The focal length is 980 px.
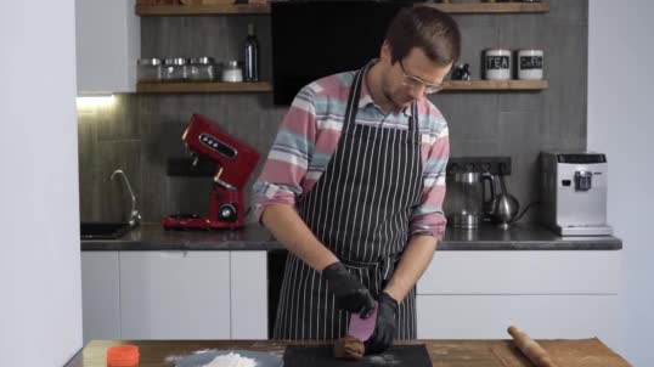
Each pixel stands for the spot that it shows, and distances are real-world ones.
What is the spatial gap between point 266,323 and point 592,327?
1.30 m

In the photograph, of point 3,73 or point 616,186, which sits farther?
point 616,186

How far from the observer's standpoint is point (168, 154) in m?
4.48

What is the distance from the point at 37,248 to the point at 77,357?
370 millimetres

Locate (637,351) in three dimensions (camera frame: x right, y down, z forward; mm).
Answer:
(1393, 755, 4405)

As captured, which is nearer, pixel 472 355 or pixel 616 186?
pixel 472 355

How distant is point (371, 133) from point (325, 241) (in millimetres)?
309

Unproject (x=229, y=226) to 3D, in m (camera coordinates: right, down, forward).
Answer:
(-0.42, 0.19, 4.19)

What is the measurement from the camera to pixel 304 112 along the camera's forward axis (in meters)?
2.47

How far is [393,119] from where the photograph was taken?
2561 mm

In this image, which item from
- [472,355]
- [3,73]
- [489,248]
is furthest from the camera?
[489,248]

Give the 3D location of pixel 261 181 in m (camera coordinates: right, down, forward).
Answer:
(-0.17, 0.00, 2.49)

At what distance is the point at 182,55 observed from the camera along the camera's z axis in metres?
4.43

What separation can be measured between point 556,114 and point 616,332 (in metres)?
1.02

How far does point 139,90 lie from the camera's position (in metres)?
4.30

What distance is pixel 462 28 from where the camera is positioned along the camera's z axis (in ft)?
14.4

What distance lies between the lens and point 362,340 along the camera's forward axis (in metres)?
2.19

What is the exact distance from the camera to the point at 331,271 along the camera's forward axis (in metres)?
2.30

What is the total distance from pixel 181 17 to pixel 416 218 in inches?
85.1

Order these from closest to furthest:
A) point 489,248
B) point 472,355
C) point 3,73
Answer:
point 3,73 < point 472,355 < point 489,248

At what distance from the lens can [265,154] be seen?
4.47 metres

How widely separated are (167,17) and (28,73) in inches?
102

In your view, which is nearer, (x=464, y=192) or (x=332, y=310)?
(x=332, y=310)
